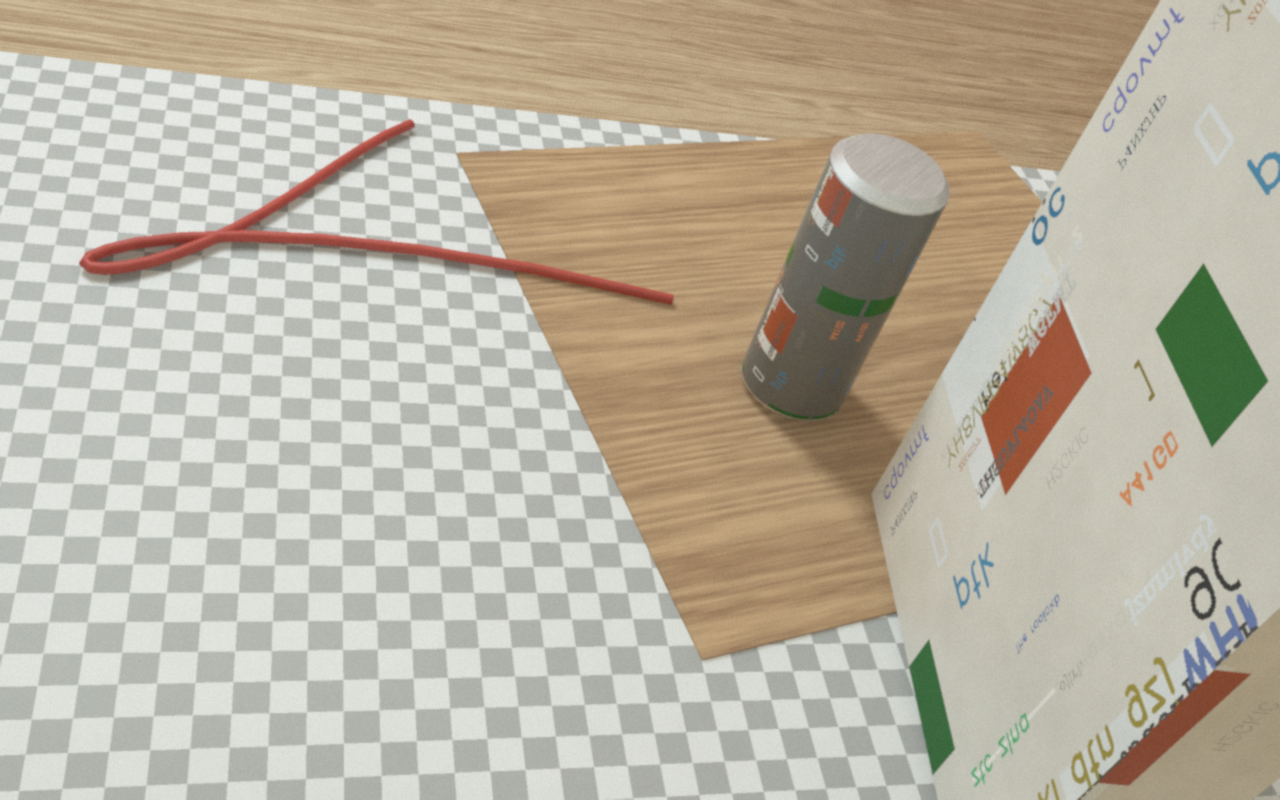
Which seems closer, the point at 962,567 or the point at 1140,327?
the point at 1140,327

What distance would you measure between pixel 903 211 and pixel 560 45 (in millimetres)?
1714

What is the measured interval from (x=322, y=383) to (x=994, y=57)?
2231 millimetres

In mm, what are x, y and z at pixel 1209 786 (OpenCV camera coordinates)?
(173, 118, 379)

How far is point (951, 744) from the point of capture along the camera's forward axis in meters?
0.47

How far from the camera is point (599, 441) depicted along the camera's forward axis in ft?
1.82

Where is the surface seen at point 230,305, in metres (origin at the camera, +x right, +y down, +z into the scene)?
(-0.184, -0.043, 0.560)

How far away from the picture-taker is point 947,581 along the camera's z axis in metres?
0.49

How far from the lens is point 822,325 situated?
550 millimetres

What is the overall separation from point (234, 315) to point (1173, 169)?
388 mm

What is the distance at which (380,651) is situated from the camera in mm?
458

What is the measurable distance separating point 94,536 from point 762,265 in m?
0.36

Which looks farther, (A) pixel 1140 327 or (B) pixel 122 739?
(B) pixel 122 739

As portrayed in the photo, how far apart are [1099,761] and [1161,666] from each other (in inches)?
1.62

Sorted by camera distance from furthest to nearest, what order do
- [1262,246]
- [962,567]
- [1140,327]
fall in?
[962,567] → [1140,327] → [1262,246]

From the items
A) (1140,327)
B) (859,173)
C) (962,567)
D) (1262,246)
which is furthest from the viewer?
(859,173)

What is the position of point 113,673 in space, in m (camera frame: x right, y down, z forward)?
(-0.181, 0.094, 0.427)

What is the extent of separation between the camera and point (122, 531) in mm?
466

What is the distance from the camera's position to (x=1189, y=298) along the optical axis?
1.189ft

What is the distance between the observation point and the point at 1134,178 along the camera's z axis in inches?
15.71

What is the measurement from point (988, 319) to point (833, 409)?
0.405 feet

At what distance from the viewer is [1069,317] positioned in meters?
0.43
